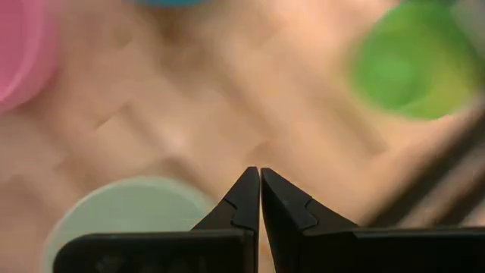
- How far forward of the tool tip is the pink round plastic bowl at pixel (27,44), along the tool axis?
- 16.5 centimetres
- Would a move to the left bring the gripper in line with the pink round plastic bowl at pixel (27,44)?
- yes
